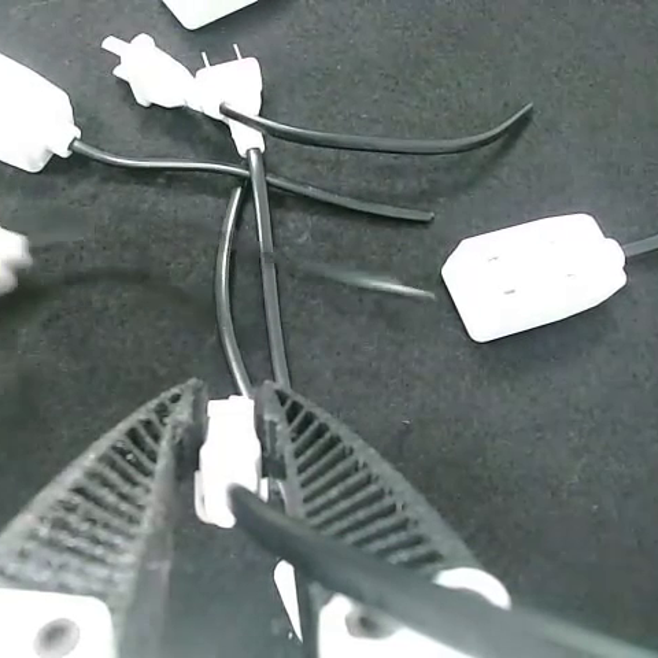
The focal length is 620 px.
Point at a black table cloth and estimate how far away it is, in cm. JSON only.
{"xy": [557, 465], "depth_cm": 18.7}
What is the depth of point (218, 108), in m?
0.219
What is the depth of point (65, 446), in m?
0.190
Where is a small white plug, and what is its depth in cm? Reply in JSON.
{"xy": [228, 459], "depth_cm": 11.8}
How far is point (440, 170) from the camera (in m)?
0.224
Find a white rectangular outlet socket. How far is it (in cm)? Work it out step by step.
Pixel: (536, 274)
Edge pixels: (452, 297), (621, 248)
Size in the image = √((621 − 452)² + (297 − 248)²) = 176 px
Real size ≈ 5.4 cm
Distance from the camera = focal length × real size / size in the image = 620 × 5.4 / 176 = 19.0 cm
